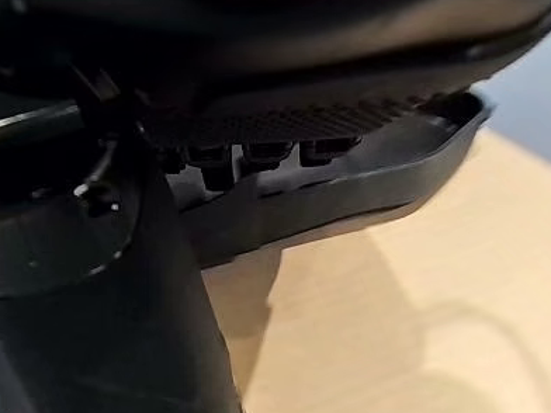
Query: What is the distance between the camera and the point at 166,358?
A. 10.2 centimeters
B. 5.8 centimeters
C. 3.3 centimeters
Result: B
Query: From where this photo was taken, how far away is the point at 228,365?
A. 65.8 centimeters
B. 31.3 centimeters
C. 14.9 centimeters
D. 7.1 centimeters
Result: D
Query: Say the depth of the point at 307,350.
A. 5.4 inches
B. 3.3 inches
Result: A
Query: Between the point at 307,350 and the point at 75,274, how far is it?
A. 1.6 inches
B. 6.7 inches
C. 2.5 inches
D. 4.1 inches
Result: D
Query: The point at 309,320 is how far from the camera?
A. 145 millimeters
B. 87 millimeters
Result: A
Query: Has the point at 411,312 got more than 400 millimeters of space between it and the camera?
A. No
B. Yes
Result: A
